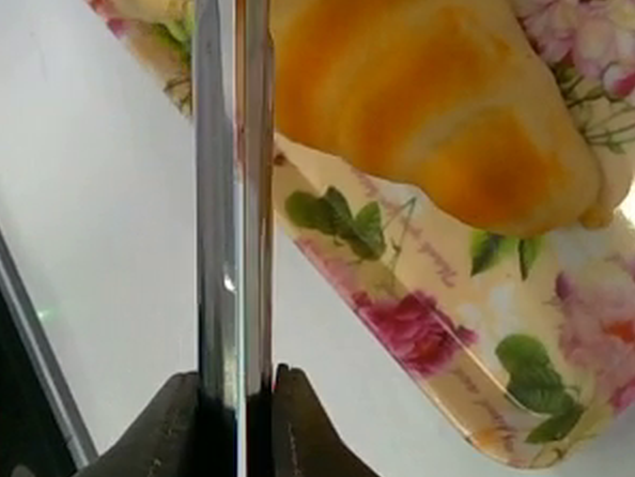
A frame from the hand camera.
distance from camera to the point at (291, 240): 265 mm
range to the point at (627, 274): 208 mm
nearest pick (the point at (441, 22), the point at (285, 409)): The point at (285, 409)
